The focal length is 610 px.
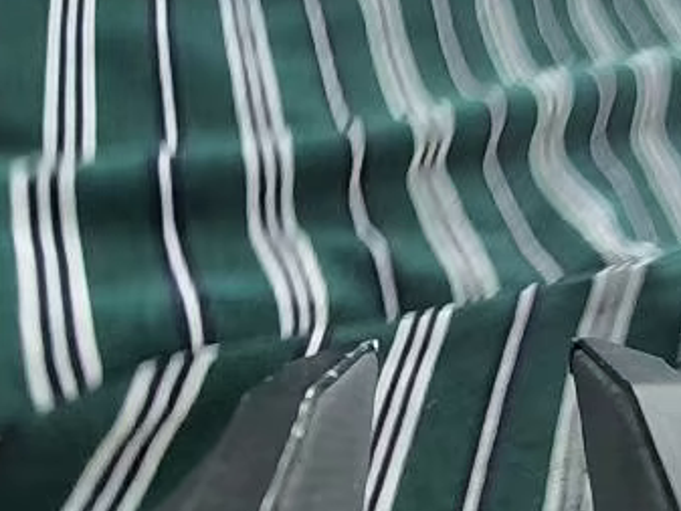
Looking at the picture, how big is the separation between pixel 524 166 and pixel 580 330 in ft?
0.226

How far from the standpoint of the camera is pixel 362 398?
0.089 meters

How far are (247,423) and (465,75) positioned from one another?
16.5cm

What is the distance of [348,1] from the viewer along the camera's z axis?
0.730ft

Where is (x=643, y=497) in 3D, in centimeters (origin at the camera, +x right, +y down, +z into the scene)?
(3.2, 2.5, 5.8)

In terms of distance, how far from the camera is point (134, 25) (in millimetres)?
203

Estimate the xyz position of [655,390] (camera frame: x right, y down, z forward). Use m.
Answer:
(0.037, 0.016, 0.066)

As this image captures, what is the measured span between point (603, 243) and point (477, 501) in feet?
0.294

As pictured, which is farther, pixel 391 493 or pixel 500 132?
pixel 500 132

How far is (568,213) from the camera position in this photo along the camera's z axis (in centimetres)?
18.0

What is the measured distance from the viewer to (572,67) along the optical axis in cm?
21.3

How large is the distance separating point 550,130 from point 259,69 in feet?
0.297

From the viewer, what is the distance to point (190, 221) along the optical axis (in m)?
0.161

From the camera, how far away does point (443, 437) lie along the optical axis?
129 millimetres

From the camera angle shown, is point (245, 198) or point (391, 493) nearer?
point (391, 493)

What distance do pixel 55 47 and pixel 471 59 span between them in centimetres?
12.2

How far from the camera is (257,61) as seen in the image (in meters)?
0.200

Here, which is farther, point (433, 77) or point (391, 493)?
point (433, 77)

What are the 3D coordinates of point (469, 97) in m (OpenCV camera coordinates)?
(0.041, -0.050, 0.199)

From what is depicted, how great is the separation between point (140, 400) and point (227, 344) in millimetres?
21

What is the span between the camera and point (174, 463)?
0.127 metres
